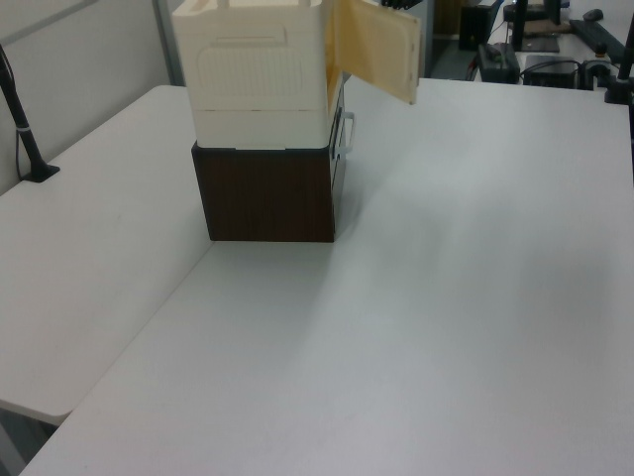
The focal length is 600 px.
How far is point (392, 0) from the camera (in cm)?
110.2
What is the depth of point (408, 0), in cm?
110.6
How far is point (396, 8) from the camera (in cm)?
112.1
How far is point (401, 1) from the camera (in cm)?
111.0
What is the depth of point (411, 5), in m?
1.127
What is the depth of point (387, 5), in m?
1.106
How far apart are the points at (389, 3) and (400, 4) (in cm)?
2.1
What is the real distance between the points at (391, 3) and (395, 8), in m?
0.019
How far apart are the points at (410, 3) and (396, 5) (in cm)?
2.7
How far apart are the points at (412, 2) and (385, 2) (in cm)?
5.9
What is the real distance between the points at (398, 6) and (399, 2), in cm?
0.7
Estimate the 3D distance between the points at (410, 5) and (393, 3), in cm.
3.9
